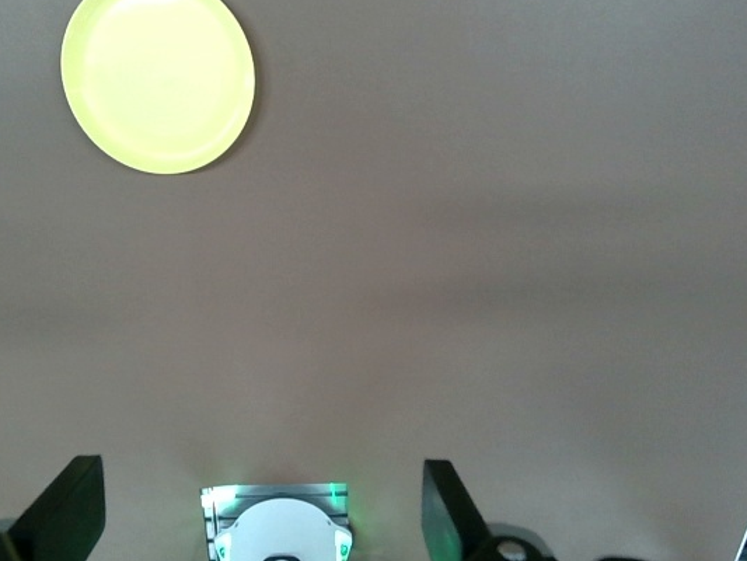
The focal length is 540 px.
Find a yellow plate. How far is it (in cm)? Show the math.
Location: (156, 52)
Edges: (62, 72), (254, 72)
Apparent size = 254 − 62 = 192 px
True size ≈ 18.5 cm
Distance = focal length × true size ÷ apparent size = 540 × 18.5 ÷ 192 = 52.0 cm
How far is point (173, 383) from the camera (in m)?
0.66
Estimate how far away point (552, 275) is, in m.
0.62
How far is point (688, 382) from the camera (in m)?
0.68
